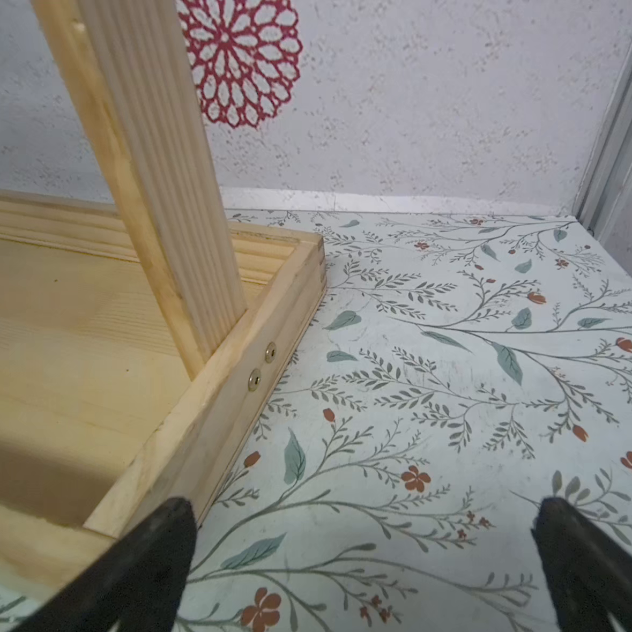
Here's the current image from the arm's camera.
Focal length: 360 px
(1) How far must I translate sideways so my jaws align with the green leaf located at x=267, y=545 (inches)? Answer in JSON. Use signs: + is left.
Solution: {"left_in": 1.9}
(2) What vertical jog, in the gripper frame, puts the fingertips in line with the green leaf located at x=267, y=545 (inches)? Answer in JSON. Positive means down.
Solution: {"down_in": 3.2}
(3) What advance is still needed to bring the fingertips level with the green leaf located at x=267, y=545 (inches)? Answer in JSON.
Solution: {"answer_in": 1.8}
